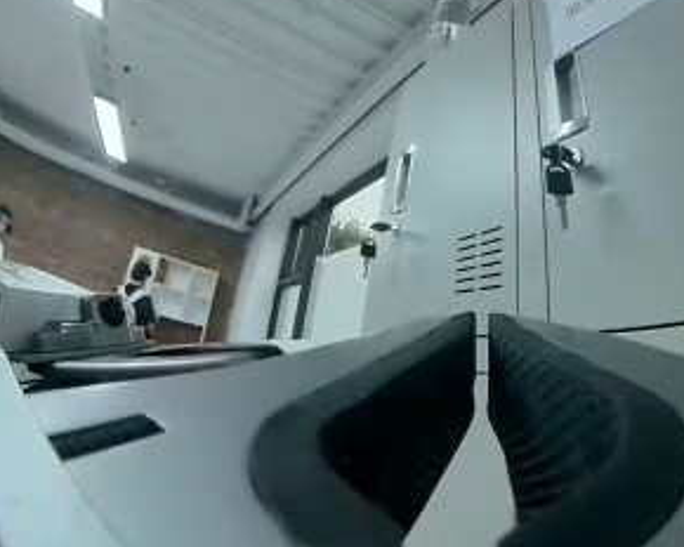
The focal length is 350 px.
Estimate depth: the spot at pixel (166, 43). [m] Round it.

I'd say 2.17 m.

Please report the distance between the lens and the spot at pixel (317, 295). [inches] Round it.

Around 125 in.

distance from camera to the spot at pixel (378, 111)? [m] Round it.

Approximately 1.99 m.

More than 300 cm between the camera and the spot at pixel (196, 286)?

Yes

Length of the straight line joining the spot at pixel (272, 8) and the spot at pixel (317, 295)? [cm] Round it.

About 217 cm, straight-line.

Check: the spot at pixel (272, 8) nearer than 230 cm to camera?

Yes

